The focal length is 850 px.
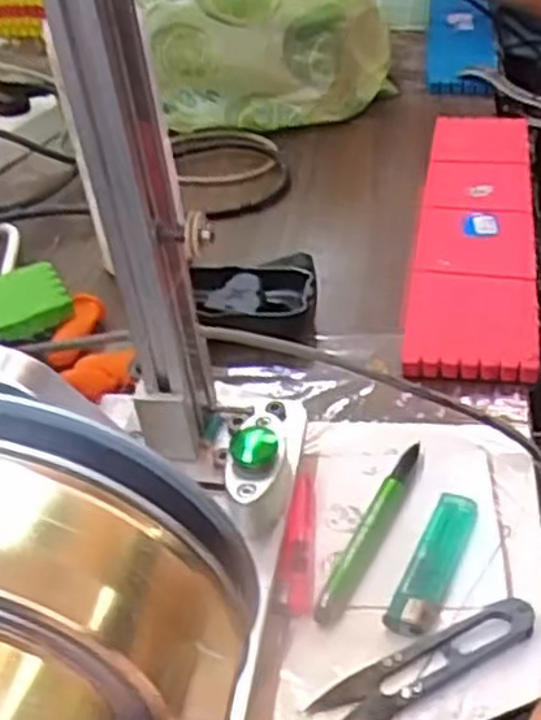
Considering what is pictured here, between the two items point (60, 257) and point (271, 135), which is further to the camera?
point (271, 135)

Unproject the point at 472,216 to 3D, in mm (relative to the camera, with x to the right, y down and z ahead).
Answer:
(150, -106, 621)

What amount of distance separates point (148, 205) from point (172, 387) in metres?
0.094

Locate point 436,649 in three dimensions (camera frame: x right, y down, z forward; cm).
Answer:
(7.1, 12.4, 36.1)

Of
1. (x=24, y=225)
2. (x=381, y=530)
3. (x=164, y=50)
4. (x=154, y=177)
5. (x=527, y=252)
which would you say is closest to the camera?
(x=154, y=177)

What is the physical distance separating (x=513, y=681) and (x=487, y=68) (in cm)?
64.3

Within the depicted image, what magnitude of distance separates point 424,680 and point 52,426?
0.221 meters

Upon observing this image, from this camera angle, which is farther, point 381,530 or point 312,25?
point 312,25

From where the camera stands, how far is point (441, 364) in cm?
49.9

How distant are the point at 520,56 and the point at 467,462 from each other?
0.762m

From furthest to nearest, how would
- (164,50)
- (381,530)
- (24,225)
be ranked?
(164,50) > (24,225) > (381,530)

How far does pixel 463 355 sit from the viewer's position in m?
0.499

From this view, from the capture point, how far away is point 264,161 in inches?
29.09

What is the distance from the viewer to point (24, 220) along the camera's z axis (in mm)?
684

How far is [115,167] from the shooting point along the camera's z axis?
350mm

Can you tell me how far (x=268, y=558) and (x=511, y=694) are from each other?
0.400 ft

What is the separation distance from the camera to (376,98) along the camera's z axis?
80.5cm

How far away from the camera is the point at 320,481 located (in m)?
0.450

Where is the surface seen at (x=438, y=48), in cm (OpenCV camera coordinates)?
(17.5, -32.3, 87.6)

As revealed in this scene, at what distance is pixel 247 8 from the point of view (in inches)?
29.12

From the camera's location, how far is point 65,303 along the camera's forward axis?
0.559m

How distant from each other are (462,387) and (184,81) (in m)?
0.421
